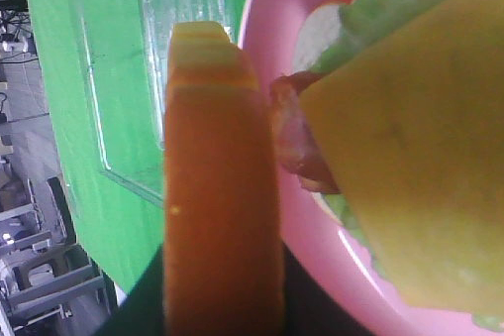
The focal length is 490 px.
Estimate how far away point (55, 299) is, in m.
2.927
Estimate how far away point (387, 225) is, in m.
0.173
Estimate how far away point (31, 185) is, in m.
3.910
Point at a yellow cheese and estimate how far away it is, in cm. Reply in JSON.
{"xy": [419, 124], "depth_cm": 15.2}
